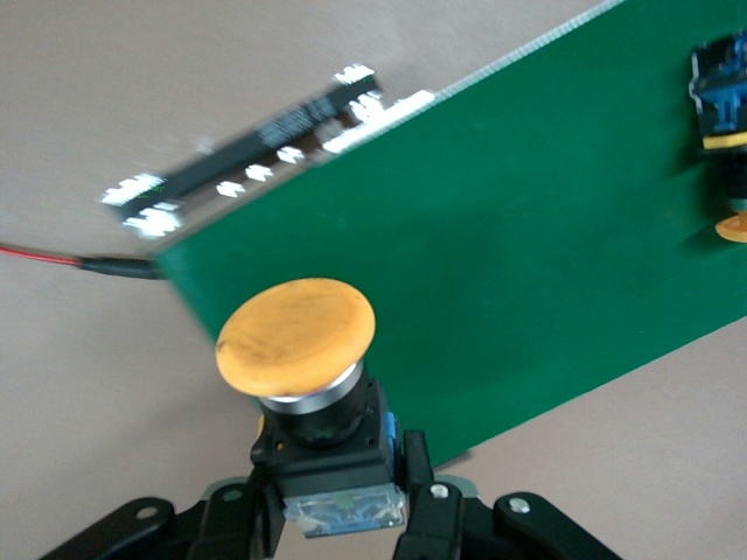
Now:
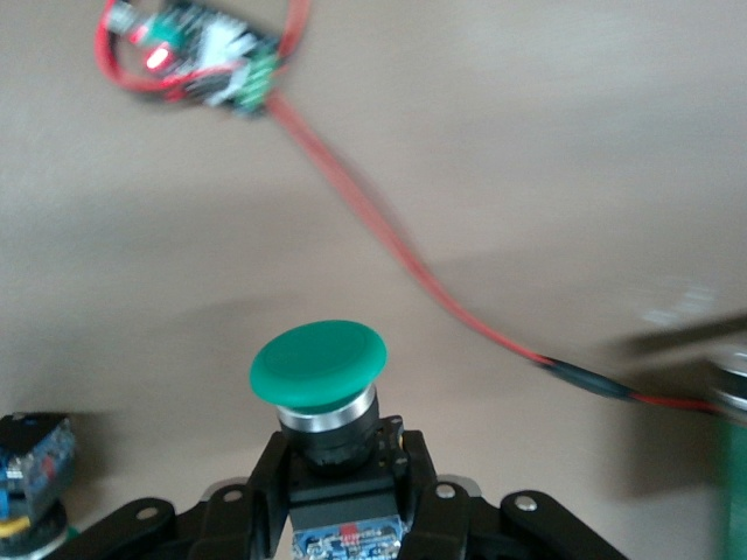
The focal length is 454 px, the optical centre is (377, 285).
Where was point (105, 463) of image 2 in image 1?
out of view
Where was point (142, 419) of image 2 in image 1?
out of view
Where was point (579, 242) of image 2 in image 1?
[41, 135]
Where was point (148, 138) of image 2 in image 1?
out of view
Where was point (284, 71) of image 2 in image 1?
out of view
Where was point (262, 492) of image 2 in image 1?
on the gripper
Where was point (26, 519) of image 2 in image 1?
out of view
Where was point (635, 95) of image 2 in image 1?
out of view
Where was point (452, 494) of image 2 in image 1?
on the gripper
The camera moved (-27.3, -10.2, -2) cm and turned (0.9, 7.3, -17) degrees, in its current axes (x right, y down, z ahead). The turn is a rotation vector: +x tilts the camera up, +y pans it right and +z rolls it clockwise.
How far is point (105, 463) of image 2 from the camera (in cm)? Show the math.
In image 1: out of view, so can't triangulate
Depth by eye ≈ 24.2 cm
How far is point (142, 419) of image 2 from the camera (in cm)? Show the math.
In image 1: out of view, so can't triangulate
Depth by eye ≈ 23.6 cm
